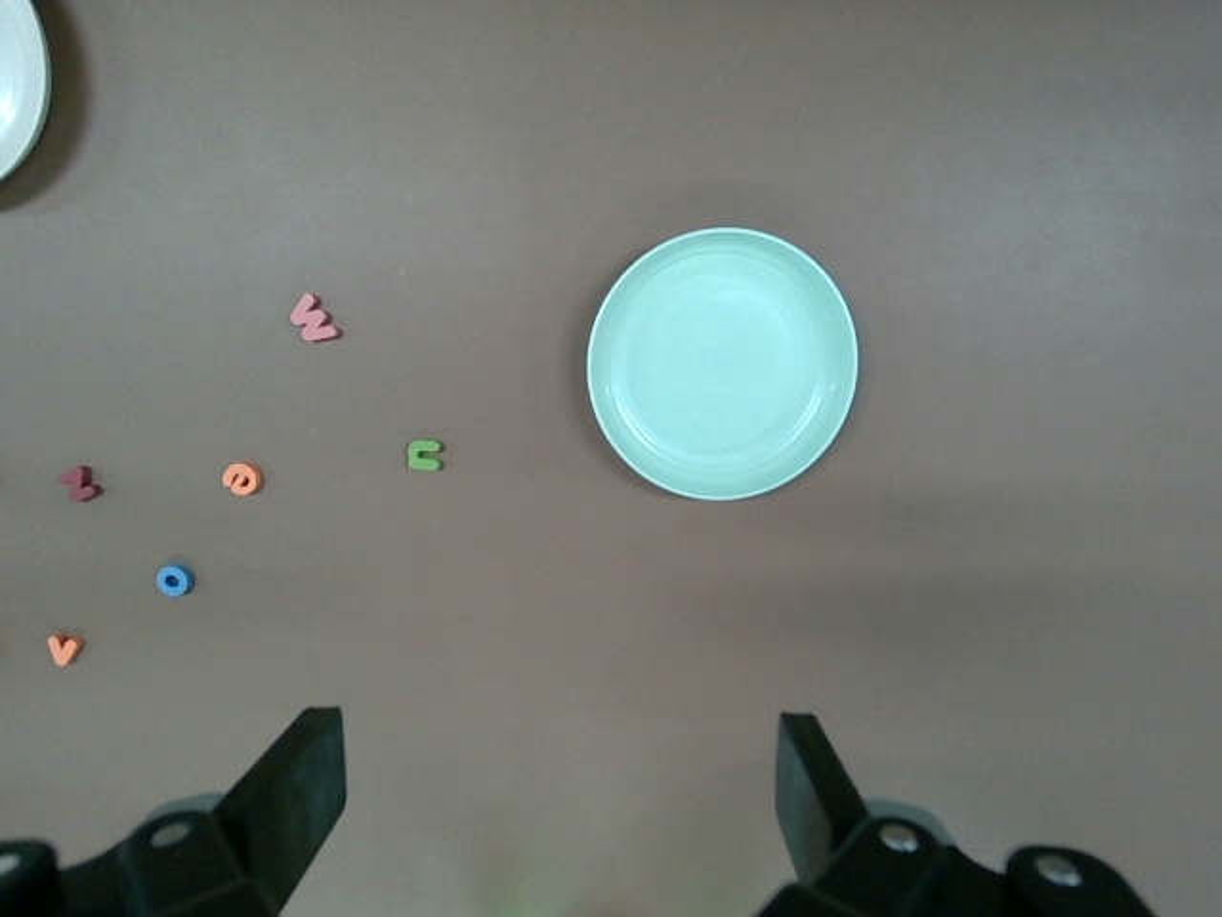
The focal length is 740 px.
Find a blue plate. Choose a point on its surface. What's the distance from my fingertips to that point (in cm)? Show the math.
Where the fingertips would meet: at (567, 730), depth: about 16.4 cm
Blue plate: at (722, 342), depth: about 55.5 cm
Ahead = object depth - fingertip depth = 55.5 - 16.4 = 39.1 cm
Right of the fingertips: about 9.1 cm
Down from the fingertips: about -14.9 cm
Total distance = sqrt(ahead^2 + right^2 + down^2) = sqrt(39.1^2 + 9.1^2 + (-14.9)^2) = 42.8 cm
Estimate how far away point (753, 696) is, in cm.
61.4
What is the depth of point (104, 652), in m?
0.609
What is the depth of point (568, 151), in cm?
53.4
